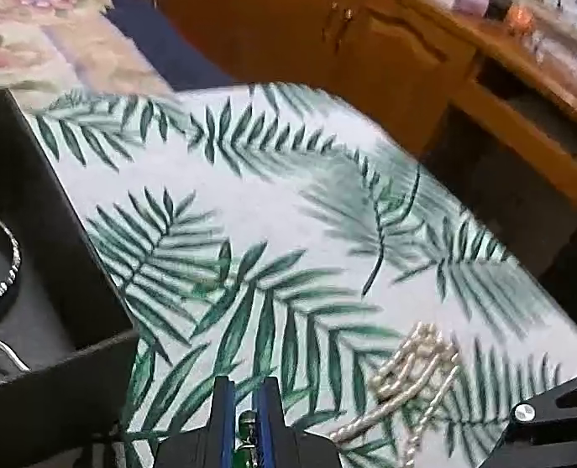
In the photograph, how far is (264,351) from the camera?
0.205 metres

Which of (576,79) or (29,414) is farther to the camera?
(576,79)

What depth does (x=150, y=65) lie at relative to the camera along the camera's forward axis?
0.960 meters

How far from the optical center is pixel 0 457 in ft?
0.398

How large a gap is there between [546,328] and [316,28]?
1.283m

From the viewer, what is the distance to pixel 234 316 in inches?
8.36

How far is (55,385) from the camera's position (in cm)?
11.4

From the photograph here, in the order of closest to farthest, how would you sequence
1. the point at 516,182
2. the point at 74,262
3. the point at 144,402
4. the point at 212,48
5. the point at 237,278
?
the point at 74,262 → the point at 144,402 → the point at 237,278 → the point at 516,182 → the point at 212,48

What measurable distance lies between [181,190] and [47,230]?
9.9cm

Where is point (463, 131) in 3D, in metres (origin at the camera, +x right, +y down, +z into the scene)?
(0.460, -0.272, 1.288)

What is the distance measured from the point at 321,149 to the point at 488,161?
50.08 inches

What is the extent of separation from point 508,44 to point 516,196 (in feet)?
1.565

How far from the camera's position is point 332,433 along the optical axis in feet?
0.608

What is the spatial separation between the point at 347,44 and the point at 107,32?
64.0 cm

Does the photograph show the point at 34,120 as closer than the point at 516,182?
Yes

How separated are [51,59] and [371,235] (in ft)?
2.734

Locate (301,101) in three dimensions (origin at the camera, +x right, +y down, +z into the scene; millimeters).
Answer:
(10, -98, 374)

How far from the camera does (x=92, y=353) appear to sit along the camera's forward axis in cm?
11.6

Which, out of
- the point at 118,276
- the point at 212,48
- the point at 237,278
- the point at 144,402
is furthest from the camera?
the point at 212,48

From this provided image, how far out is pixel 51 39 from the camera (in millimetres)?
923

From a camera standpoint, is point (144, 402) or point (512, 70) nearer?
point (144, 402)

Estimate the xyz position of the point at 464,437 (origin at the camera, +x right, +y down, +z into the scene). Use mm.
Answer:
(80, 88, 207)

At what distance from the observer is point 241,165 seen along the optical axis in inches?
11.42
